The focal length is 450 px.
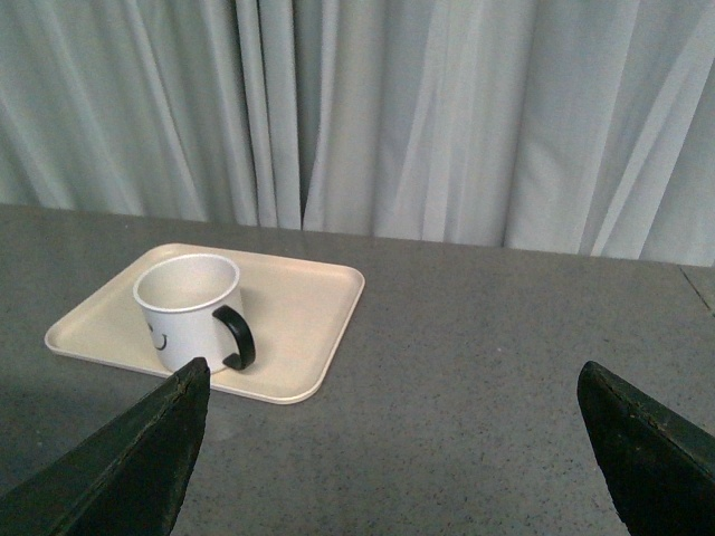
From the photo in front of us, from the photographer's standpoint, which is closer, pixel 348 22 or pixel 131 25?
pixel 348 22

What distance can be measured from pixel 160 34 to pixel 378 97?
29.6 cm

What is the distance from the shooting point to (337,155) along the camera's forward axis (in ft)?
2.050

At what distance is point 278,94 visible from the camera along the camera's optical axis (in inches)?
22.37

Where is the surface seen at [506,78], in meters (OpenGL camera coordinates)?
(0.177, 0.232, -0.527)

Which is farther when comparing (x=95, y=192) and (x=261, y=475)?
(x=95, y=192)

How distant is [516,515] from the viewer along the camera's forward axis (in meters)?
0.313

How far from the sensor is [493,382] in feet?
1.389

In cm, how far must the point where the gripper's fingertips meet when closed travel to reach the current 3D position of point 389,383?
33.3

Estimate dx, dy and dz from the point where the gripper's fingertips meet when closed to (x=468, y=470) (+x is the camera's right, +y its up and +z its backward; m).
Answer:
(0.078, -0.131, -0.243)

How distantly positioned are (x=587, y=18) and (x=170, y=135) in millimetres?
540

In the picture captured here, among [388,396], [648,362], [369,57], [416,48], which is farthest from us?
[369,57]

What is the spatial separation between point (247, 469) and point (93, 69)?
59.9 cm

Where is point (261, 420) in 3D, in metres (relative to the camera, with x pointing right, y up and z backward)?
(-0.083, -0.128, -0.385)

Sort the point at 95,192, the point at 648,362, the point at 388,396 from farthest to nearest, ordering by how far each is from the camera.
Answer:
the point at 95,192 > the point at 648,362 > the point at 388,396

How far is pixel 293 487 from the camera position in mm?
332

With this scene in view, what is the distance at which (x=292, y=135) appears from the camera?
1.965 ft

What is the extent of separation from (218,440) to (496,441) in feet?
0.756

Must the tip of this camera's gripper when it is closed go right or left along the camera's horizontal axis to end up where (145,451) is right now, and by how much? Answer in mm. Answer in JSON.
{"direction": "left", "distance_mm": 43}

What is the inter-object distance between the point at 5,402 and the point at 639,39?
27.94 inches

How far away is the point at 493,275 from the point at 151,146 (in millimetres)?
544

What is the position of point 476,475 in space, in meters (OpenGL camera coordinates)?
(0.091, -0.155, -0.340)

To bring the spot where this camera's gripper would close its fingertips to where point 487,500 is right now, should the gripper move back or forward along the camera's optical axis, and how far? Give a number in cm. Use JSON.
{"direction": "forward", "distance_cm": 22.2}

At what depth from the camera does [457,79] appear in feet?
1.700

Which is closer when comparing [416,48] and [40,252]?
[416,48]

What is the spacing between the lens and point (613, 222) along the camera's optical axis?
569 millimetres

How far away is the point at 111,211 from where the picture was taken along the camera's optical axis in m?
0.761
